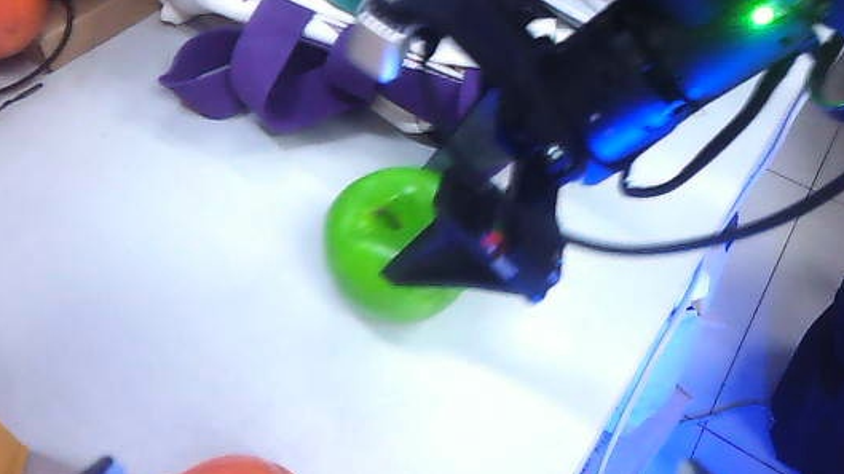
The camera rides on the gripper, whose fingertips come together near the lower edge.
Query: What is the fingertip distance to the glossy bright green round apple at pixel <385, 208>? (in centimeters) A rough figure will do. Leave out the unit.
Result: 27
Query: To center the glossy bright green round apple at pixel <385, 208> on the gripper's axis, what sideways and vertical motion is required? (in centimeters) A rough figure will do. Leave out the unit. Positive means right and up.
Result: -4, -11
